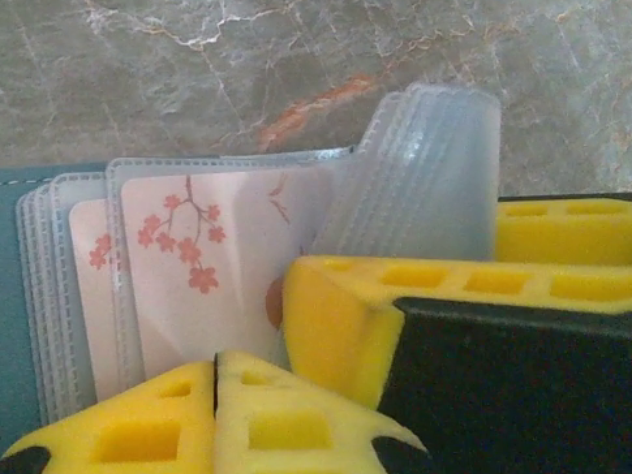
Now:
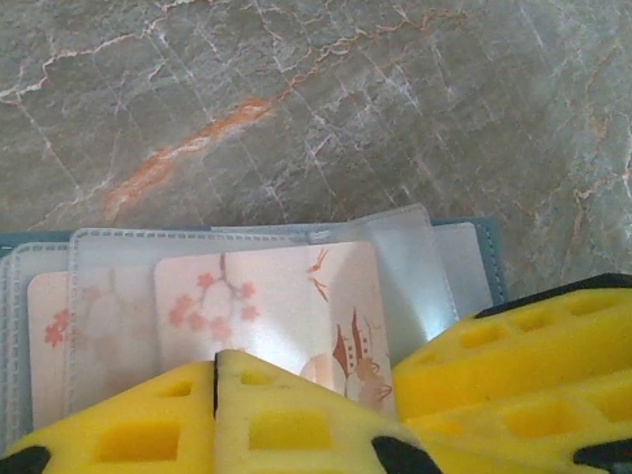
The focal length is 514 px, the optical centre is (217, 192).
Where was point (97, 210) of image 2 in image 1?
[254, 142]
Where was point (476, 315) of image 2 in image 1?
moved
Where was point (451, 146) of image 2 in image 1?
[505, 138]
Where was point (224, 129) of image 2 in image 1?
[341, 95]
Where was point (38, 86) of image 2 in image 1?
[214, 40]
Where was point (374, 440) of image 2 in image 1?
on the gripper
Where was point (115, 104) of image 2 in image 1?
[266, 63]
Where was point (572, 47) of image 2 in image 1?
[601, 71]
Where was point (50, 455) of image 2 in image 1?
on the gripper
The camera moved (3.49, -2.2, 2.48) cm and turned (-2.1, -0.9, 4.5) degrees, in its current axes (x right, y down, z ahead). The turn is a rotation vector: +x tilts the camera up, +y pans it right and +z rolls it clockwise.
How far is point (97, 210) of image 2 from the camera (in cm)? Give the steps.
Match in image 1: (254, 142)
Lens distortion: small
Without the rotation = (254, 142) rotated by (2.1, 0.9, -4.5) degrees = (257, 120)
Shift in x = 257 − 97 = 160 px
Pixels from centre = 257 − 217 = 40 px
Depth = (focal length × move right − pixels from centre × move ahead) / shift = (514 × 3.49 − 40 × 2.48) / 160 = (1793.86 − 99.2) / 160 = 1694.66 / 160 = 10.6 cm
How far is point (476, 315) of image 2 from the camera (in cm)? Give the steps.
Match in image 1: it moved, so can't triangulate
Depth by eye ≈ 13.1 cm
